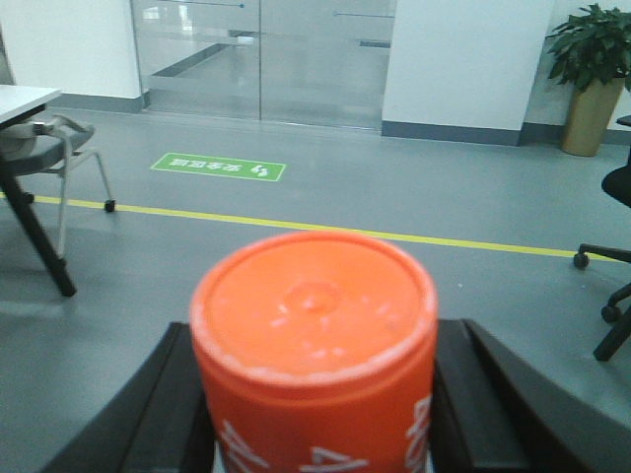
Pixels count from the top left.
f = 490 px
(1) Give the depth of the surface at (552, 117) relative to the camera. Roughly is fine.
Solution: 3.5m
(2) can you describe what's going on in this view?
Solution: a rounded orange-red object with a dimple in its top and some white markings is right up close, with dark gripper parts on either side of it. behind it is a grey office-like floor with a yellow line and a green floor sign. there's also a table, some chairs, a glass partition and a potted plant further back.
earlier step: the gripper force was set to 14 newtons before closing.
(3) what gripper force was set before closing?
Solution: 14 newtons
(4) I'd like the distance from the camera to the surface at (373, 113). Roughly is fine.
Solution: 3.5m
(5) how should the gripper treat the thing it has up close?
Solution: keep a gentle, steady grip on its sides so it doesn't slip or get squashed.
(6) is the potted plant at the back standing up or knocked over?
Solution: it's standing upright in its pot.
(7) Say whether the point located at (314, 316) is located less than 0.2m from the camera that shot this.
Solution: yep
